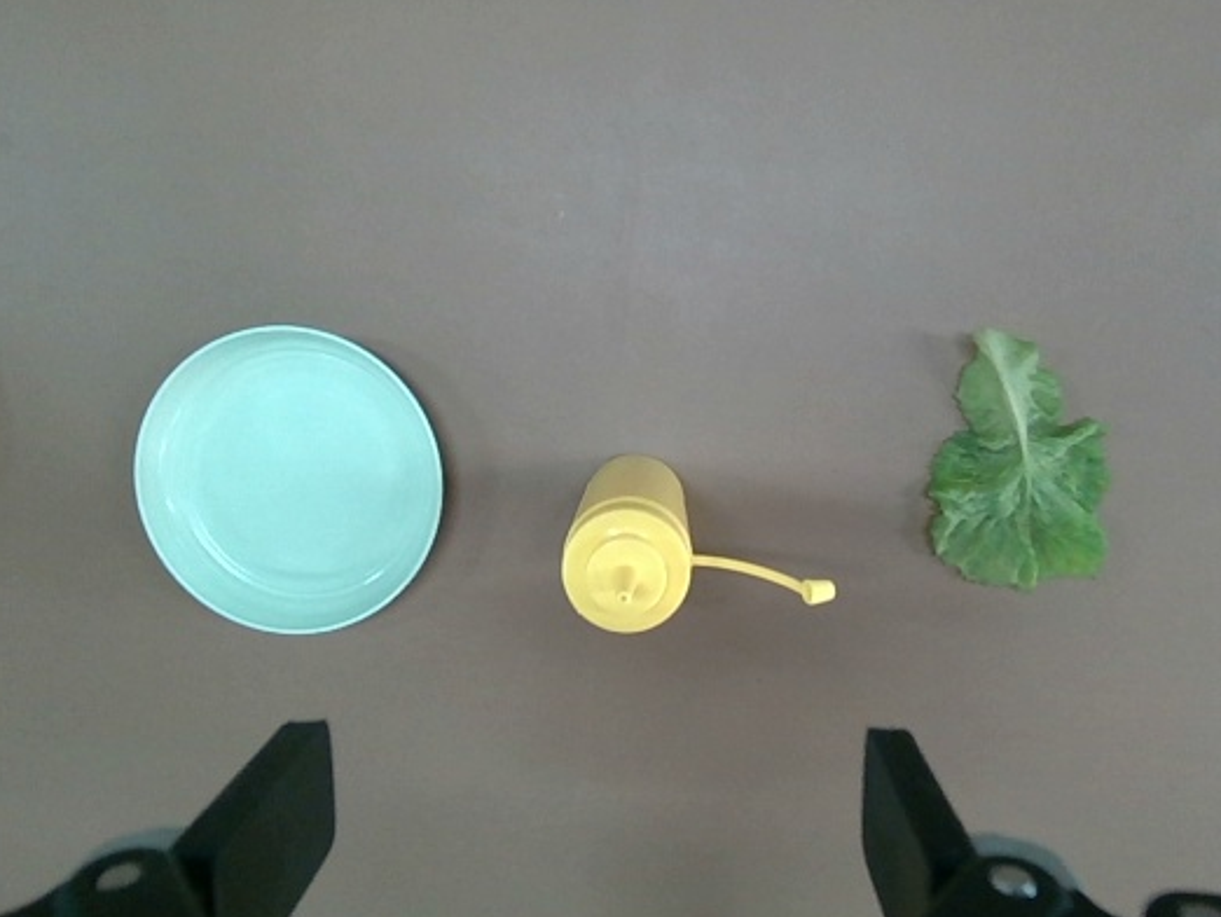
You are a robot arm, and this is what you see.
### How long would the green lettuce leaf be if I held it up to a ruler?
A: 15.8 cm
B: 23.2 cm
A

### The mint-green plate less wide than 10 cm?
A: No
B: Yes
A

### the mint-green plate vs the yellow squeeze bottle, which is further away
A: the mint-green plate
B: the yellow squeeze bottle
A

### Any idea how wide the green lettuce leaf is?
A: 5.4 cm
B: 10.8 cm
B

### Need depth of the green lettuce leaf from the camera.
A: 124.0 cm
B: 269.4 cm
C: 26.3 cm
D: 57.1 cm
D

